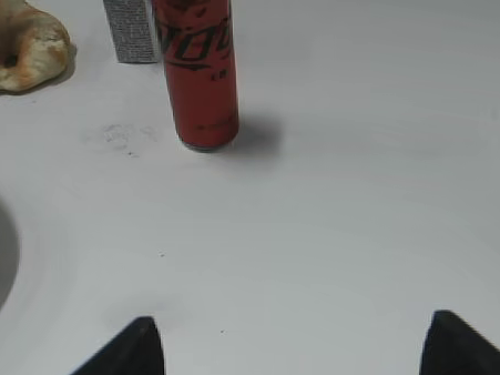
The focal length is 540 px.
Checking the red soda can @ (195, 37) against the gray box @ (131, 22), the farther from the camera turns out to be the gray box.
